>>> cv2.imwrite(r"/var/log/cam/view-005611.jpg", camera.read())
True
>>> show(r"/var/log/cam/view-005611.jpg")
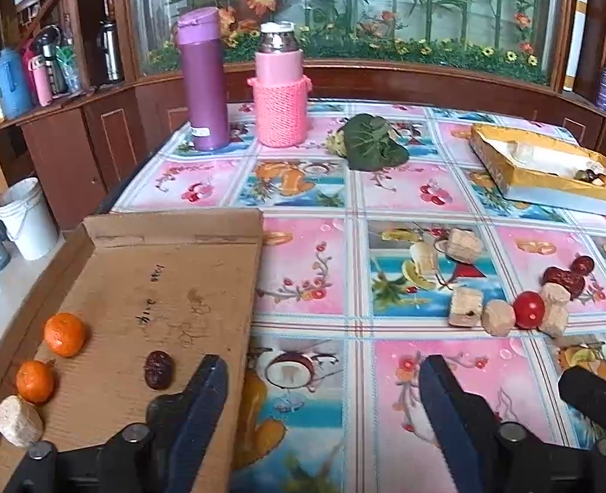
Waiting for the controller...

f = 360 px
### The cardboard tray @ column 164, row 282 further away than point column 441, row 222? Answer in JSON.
{"value": false}

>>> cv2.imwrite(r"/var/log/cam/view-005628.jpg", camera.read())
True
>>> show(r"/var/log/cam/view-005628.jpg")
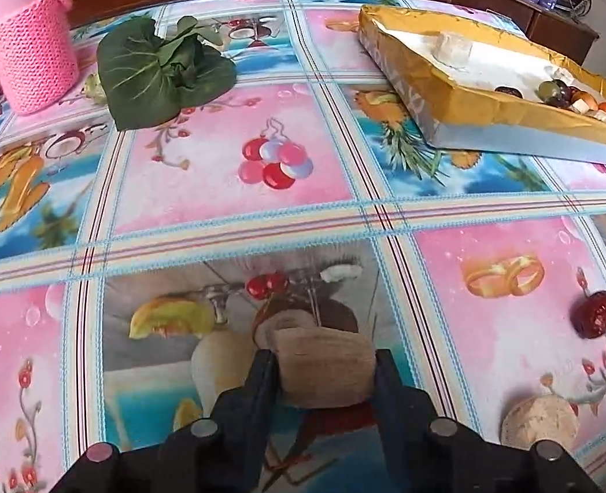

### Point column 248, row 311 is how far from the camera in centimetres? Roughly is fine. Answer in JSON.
{"value_cm": 14}

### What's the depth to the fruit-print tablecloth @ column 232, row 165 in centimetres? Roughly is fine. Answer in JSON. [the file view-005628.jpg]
{"value_cm": 19}

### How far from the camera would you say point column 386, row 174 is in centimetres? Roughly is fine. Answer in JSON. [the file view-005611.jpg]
{"value_cm": 45}

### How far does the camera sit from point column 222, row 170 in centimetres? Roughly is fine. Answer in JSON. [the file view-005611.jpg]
{"value_cm": 47}

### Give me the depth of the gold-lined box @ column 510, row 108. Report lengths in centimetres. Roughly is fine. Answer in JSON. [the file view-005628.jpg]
{"value_cm": 17}

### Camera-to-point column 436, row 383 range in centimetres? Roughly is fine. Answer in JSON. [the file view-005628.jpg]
{"value_cm": 12}

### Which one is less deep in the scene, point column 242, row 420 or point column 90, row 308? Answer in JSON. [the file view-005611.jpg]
{"value": "point column 242, row 420"}

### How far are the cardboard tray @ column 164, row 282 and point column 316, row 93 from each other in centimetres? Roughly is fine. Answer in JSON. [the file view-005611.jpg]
{"value_cm": 116}

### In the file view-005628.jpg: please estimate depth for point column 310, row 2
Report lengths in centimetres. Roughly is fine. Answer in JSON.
{"value_cm": 33}

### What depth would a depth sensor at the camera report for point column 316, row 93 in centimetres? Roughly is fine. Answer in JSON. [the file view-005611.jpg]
{"value_cm": 127}

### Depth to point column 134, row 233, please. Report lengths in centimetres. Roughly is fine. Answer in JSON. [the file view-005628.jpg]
{"value_cm": 16}

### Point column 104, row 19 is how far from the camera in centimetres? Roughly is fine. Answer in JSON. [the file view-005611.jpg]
{"value_cm": 118}

